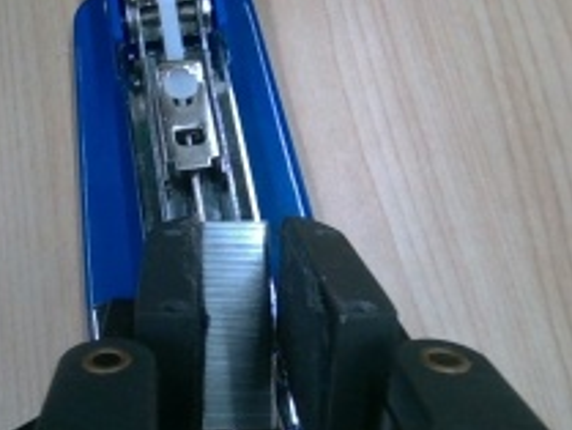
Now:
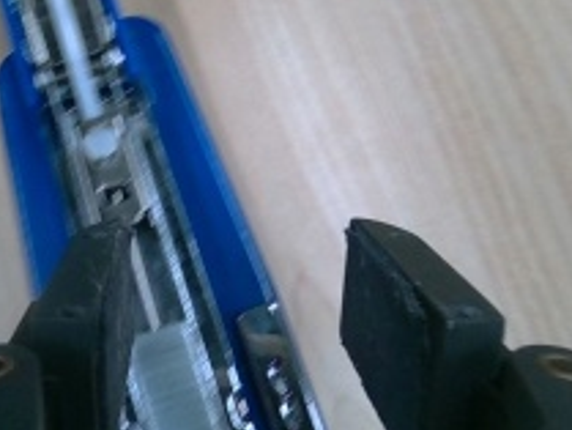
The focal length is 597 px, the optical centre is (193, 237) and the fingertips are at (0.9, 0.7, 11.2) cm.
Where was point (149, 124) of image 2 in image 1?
[226, 81]
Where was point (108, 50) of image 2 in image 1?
out of view
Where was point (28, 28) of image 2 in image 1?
out of view
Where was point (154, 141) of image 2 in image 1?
[229, 97]
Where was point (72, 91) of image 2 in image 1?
[158, 32]
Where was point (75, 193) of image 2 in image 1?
[144, 133]
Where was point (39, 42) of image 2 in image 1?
out of view
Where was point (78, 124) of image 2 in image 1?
[158, 65]
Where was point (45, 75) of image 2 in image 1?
[133, 13]
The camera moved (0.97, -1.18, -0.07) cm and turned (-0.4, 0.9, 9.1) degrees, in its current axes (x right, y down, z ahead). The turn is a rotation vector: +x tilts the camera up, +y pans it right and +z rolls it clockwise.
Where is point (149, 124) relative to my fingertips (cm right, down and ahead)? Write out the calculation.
Same point in image 1: (226, 81)
Lens distortion: small
Corrected for the turn = (226, 81) rotated by (0.4, -0.9, -9.1) degrees = (191, 74)
Shift in y = 74 − 124 = -50 px
Pixels from centre = 74 − 237 = -163 px
Depth = (focal length × move down − pixels from centre × move ahead) ÷ shift = (597 × (-1.18) − (-163) × (-0.07)) ÷ (-50) = (-704.46 − 11.41) ÷ (-50) = -715.87 ÷ (-50) = 14.3 cm
Right of the camera = (x − centre x) × depth ÷ focal length = (149 − 193) × 14.3 ÷ 597 = -1.1 cm
Down from the camera = (y − centre y) × depth ÷ focal length = (124 − 237) × 14.3 ÷ 597 = -2.7 cm
From the fingertips = (right, down, depth) − fingertips = (-1.1, -2.7, 14.3) − (0.9, 0.7, 11.2) = (-2.0, -3.4, 3.1) cm
Is that point where the fingertips would close? no
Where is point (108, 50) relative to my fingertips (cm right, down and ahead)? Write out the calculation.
Same point in image 1: out of view, so can't triangulate
Depth ≈ 13.4 cm
Right of the camera = (x − centre x) × depth ÷ focal length = (108 − 193) × 13.4 ÷ 597 = -1.9 cm
Down from the camera = (y − centre y) × depth ÷ focal length = (50 − 237) × 13.4 ÷ 597 = -4.2 cm
From the fingertips = (right, down, depth) − fingertips = (-1.9, -4.2, 13.4) − (0.9, 0.7, 11.2) = (-2.8, -4.9, 2.2) cm
Is that point where the fingertips would close? no
